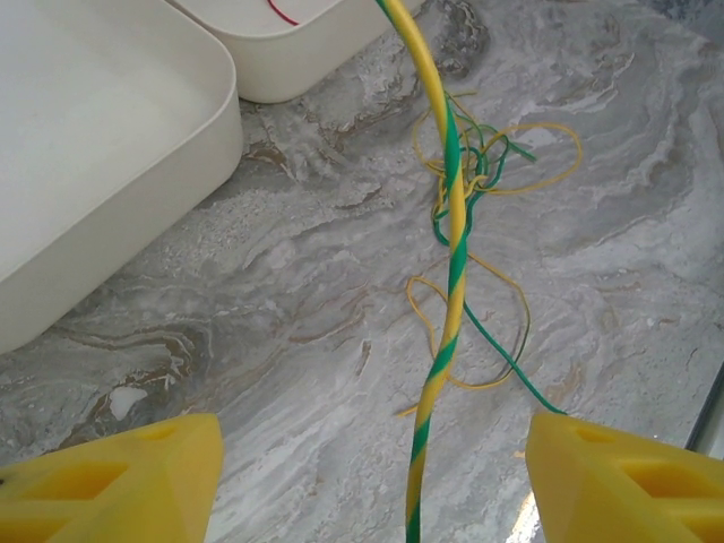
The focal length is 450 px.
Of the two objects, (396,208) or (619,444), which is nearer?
(619,444)

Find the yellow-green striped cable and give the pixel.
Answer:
(453,261)

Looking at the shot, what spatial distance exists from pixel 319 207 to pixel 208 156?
8.6cm

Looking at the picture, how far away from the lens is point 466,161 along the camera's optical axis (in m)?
0.35

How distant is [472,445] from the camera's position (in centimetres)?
27.4

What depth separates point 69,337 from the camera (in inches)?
11.04

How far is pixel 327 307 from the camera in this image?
0.30 m

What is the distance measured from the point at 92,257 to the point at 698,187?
0.45 m

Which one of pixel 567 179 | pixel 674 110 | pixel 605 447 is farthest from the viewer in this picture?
pixel 674 110

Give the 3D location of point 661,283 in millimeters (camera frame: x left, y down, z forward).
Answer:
(-218, 8, 327)

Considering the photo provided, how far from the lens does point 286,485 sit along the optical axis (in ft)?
0.84

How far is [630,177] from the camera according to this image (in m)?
0.36

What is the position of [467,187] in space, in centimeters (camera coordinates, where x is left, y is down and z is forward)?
(-7.7, -6.6, 34.3)

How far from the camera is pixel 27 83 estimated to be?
1.146 feet

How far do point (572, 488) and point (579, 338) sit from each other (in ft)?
0.84

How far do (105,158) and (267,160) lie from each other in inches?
4.69

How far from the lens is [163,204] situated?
278mm

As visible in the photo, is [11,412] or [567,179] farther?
[567,179]
